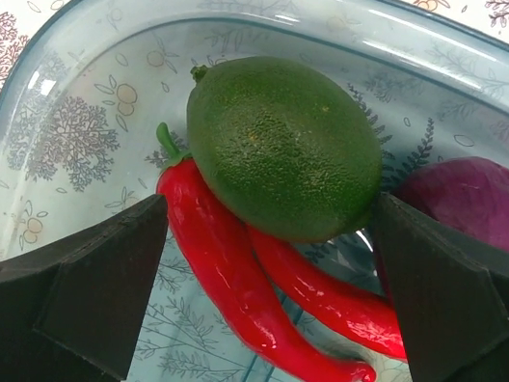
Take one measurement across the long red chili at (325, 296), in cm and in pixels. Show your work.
Actual size ≈ 2.0 cm
Edge pixels: (314, 315), (336, 278)
Size in the image = √((336 - 314)² + (315 - 278)²) = 43 px
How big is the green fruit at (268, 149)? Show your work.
Actual size ≈ 7.1 cm
Edge pixels: (191, 149), (379, 149)
Size in the image = 379 - 191 = 188 px
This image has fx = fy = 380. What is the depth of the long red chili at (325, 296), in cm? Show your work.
Distance = focal length · actual size / size in the image = 380 · 2.0 / 43 = 17.7 cm
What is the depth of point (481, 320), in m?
0.073
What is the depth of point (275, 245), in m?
0.170
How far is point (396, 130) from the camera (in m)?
0.184
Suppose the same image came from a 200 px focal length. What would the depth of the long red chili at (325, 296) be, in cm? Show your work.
Distance = focal length · actual size / size in the image = 200 · 2.0 / 43 = 9.3 cm
